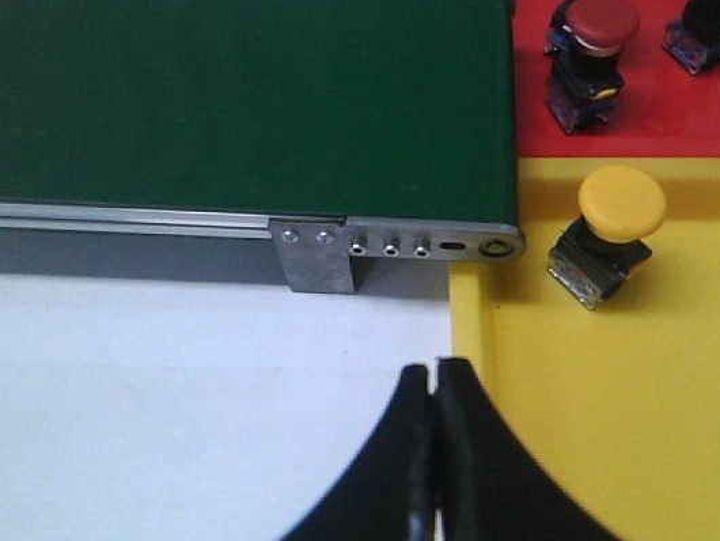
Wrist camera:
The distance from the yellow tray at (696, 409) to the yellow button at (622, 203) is 110 mm.
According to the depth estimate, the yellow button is 289 mm from the camera.
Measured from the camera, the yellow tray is 319 mm away.
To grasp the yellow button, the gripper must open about 37 mm.
